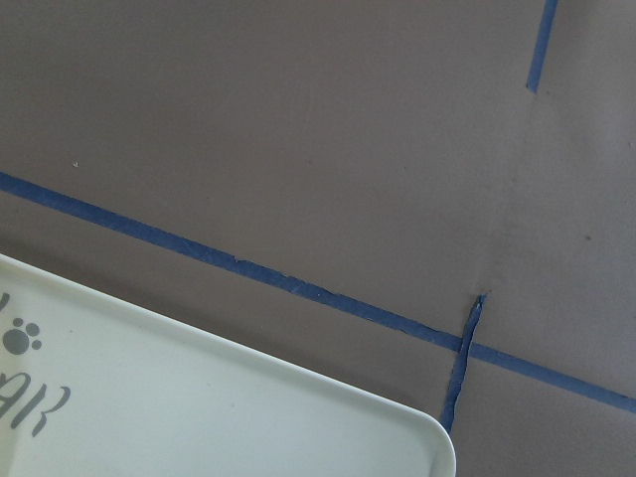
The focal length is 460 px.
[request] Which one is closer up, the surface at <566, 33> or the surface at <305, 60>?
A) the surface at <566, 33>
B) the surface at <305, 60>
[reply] B)
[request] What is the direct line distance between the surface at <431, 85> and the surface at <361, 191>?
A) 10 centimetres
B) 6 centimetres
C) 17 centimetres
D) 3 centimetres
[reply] A)
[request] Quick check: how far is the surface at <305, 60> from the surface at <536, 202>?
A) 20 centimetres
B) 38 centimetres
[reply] A)
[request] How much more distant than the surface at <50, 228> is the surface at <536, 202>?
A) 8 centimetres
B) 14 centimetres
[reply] A)
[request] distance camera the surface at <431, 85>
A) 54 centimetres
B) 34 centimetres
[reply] B)
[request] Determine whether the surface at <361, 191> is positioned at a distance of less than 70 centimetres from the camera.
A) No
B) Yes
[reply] B)
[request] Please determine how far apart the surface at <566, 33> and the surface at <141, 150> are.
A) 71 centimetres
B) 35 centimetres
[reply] B)
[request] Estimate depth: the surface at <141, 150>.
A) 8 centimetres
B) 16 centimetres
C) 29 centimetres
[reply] C)
